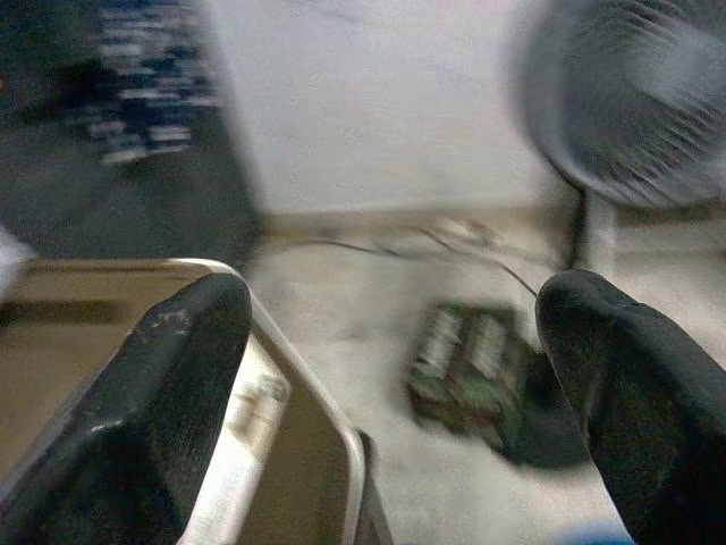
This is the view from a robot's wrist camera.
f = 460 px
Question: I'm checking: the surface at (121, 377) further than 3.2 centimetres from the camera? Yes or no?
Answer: yes

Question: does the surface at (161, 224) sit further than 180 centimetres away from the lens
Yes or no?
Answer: no

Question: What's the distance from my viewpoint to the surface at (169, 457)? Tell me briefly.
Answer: Roughly 6.5 centimetres.

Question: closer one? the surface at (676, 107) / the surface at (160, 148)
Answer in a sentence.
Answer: It looks like the surface at (676, 107) is nearer.

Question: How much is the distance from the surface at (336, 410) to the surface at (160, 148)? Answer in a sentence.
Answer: That's roughly 65.1 centimetres.

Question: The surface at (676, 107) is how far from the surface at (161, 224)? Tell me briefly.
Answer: Around 86.5 centimetres.

